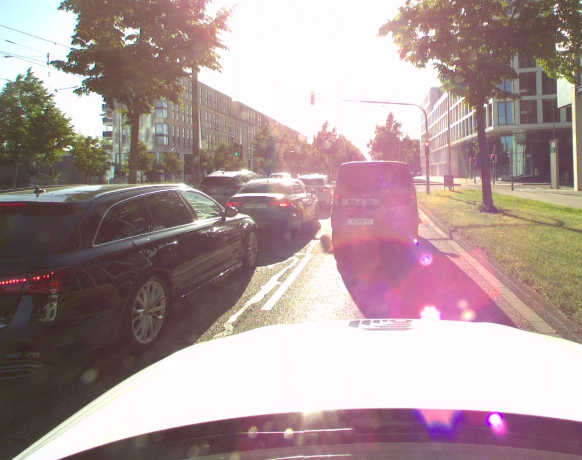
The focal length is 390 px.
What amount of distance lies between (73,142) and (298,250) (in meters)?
22.6

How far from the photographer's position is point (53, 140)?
26700 millimetres

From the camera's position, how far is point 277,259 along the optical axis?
7.52m

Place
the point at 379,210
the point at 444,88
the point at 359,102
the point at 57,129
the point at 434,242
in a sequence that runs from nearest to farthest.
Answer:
the point at 379,210
the point at 434,242
the point at 444,88
the point at 359,102
the point at 57,129

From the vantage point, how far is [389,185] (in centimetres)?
730

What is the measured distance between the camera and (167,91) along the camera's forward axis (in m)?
16.3

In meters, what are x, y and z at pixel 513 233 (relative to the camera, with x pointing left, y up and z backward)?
(-4.88, -0.13, -7.88)

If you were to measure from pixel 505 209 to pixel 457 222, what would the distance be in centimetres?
483

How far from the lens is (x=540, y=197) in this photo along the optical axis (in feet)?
67.5

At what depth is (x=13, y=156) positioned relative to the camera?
135 feet

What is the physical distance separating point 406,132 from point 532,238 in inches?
2457

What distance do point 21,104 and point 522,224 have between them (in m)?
42.1

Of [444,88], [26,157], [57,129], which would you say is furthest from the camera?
[26,157]

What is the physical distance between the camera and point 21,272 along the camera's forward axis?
312cm

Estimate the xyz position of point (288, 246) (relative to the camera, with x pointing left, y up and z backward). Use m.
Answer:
(-0.05, -0.33, -8.63)

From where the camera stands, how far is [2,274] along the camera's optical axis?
3114 millimetres

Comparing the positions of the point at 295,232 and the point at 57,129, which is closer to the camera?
the point at 295,232

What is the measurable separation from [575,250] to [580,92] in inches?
1001

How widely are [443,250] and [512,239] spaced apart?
4.53 ft

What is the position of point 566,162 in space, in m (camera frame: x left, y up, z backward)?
(-35.76, 8.11, -44.12)

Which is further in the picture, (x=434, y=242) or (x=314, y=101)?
(x=314, y=101)

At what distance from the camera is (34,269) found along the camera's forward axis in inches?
127

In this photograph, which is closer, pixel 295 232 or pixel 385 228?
pixel 385 228
